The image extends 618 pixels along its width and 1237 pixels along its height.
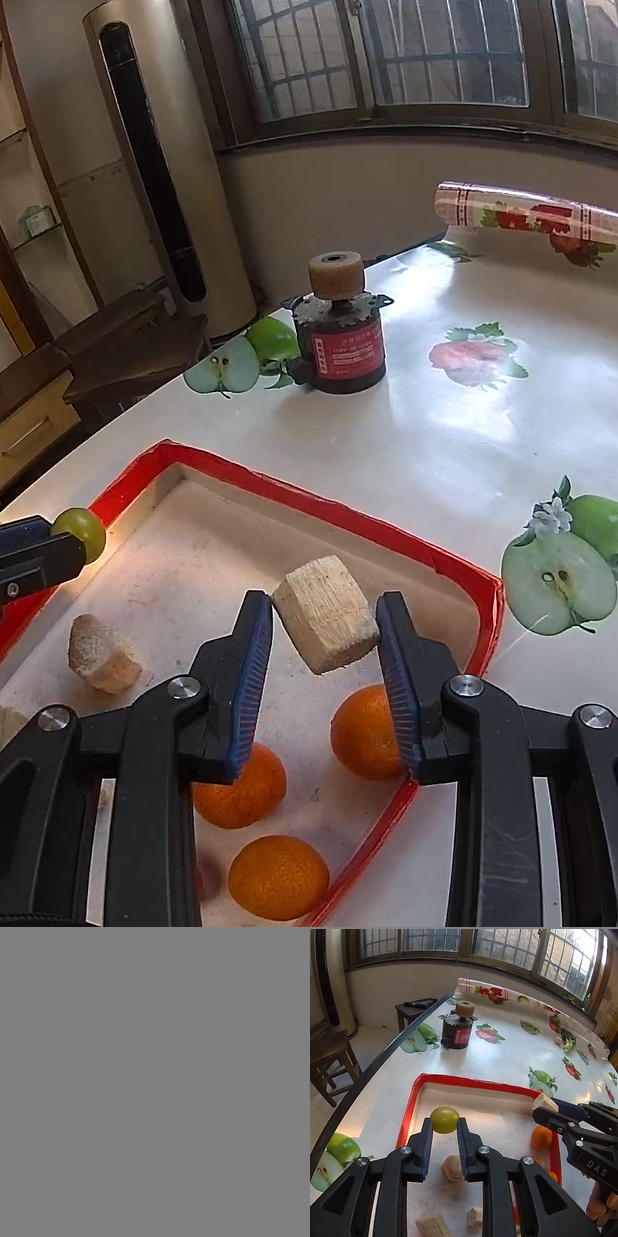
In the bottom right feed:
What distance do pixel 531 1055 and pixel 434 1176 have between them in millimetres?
321

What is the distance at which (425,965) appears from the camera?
0.95 meters

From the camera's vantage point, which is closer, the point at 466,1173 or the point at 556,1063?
the point at 466,1173

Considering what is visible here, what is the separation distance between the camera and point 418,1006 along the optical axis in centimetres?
97.9

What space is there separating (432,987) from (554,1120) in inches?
55.10

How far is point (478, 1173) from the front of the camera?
6.8 cm

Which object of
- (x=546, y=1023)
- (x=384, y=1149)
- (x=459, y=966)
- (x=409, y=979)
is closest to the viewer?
(x=384, y=1149)

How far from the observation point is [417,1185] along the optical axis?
0.416 ft

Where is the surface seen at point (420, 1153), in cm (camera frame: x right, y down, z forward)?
(-2.4, 4.2, 7.6)

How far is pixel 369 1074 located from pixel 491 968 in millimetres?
1240

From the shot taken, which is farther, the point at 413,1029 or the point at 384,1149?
the point at 413,1029

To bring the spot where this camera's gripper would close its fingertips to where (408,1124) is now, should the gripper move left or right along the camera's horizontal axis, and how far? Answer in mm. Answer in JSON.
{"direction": "left", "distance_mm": 45}

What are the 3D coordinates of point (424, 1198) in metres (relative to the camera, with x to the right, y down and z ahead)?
(-0.038, 0.128, 0.118)

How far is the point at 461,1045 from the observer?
11.10 inches

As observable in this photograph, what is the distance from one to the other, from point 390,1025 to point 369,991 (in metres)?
0.54

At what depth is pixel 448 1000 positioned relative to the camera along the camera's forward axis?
41.3 centimetres

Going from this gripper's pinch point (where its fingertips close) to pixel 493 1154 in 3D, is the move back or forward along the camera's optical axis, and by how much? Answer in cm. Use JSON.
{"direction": "back", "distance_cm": 5.1}

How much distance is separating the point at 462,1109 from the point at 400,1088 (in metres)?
0.09

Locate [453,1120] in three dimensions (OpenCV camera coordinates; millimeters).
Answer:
(-9, 33, 127)

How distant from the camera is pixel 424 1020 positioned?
28.3 cm

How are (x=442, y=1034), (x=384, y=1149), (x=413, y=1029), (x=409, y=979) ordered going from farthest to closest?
(x=409, y=979)
(x=442, y=1034)
(x=413, y=1029)
(x=384, y=1149)

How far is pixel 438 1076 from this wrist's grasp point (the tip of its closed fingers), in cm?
8.0

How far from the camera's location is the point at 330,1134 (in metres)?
0.11

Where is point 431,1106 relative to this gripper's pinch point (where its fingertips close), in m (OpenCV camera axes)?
(-0.027, -0.004, 0.067)

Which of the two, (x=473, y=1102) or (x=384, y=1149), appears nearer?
(x=384, y=1149)

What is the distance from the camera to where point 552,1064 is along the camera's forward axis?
32.6 cm

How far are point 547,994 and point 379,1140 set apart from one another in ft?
4.70
